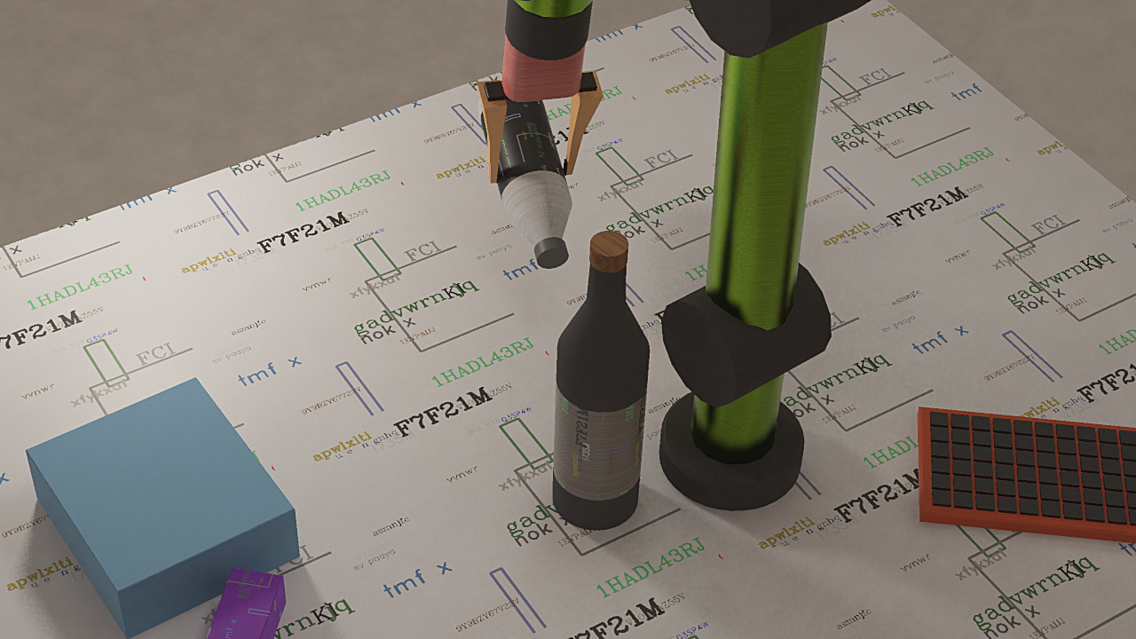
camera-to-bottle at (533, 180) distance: 185 cm
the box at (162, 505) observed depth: 166 cm
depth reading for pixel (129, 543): 163 cm
